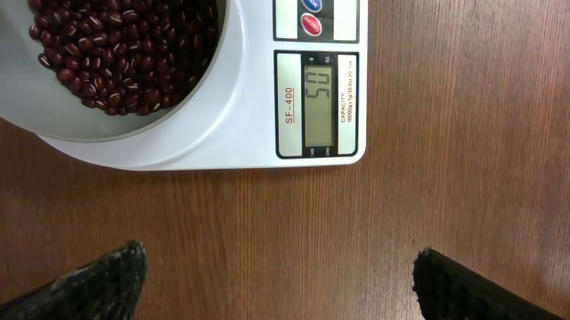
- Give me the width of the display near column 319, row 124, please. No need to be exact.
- 0.02 metres.
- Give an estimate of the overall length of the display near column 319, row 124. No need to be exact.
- 0.05 metres.
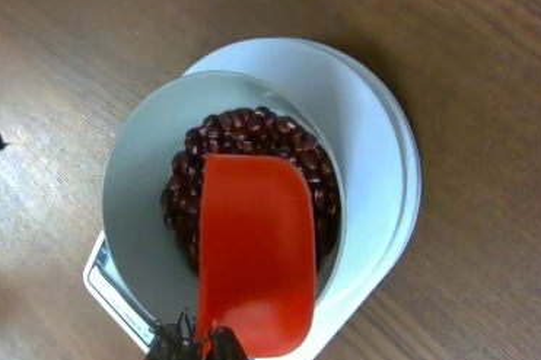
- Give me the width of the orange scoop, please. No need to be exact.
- 0.03 metres.
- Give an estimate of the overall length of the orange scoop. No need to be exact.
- 0.05 metres.
